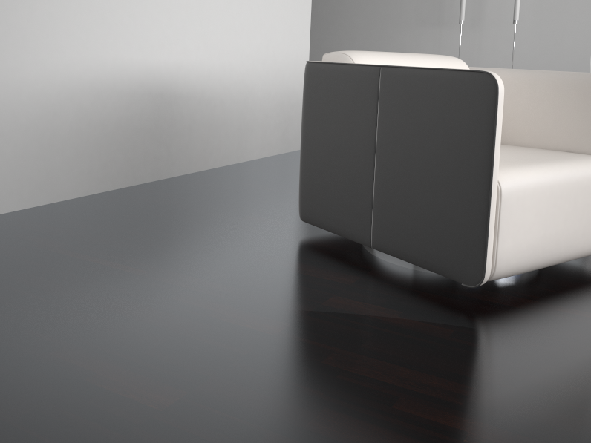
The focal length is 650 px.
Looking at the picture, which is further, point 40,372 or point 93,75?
point 93,75

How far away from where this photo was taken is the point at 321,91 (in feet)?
7.62

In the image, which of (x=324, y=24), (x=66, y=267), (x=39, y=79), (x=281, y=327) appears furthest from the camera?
(x=324, y=24)

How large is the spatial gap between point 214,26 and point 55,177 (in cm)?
132

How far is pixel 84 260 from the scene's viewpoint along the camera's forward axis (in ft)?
7.00

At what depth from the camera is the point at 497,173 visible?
1.80 meters

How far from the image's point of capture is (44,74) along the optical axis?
8.74 ft

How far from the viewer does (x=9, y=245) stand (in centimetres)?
224

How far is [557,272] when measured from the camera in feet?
7.28

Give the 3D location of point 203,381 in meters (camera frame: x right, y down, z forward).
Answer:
(-0.19, 0.33, 1.43)

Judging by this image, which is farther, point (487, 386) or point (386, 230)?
point (386, 230)

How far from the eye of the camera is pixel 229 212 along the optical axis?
281 cm

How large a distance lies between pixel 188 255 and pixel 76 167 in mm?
997

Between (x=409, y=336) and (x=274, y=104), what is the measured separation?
283 cm

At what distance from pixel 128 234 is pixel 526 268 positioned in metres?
1.37

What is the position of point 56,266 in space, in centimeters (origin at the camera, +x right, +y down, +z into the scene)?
(-74, 14, 206)

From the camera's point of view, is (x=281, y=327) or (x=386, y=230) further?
(x=386, y=230)

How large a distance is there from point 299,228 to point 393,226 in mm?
589

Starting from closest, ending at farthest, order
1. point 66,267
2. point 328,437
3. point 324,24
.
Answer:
point 328,437, point 66,267, point 324,24

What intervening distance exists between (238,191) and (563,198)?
64.5 inches

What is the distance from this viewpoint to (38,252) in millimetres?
2185

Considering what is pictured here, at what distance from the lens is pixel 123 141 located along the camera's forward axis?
3.14 metres

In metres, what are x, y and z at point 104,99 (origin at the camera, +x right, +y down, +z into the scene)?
(-0.89, -0.56, 2.98)
